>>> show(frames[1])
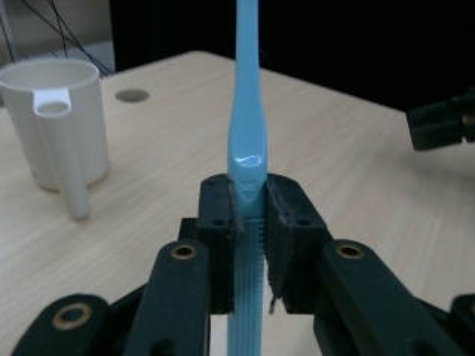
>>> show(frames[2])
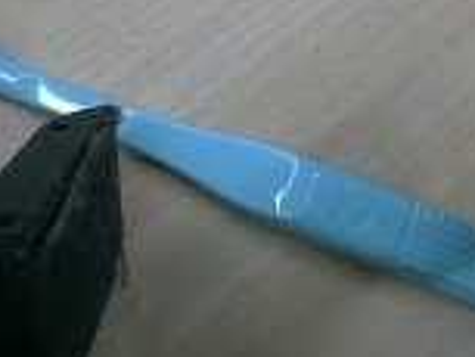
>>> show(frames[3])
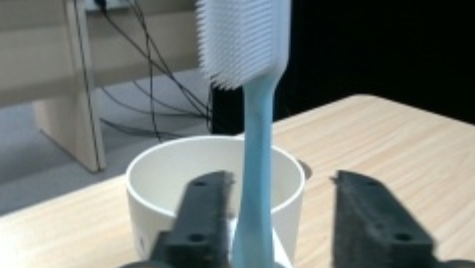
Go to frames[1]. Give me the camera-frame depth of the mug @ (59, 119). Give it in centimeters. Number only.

19.8

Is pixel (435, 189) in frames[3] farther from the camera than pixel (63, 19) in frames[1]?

no

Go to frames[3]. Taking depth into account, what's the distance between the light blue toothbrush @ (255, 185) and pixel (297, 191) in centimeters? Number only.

9.6

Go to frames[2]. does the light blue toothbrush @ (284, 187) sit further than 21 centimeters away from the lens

no

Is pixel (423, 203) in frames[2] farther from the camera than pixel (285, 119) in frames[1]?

no

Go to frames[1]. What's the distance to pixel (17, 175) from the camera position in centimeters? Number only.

29.2

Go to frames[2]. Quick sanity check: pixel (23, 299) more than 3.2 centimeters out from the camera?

yes

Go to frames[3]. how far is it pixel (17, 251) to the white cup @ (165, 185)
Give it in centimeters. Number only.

13.9

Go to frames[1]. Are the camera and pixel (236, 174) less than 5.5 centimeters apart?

no

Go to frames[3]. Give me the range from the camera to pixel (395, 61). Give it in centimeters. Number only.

116.6

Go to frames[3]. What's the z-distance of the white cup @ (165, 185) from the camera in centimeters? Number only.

20.7

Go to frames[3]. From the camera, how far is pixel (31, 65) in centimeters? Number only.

136.4

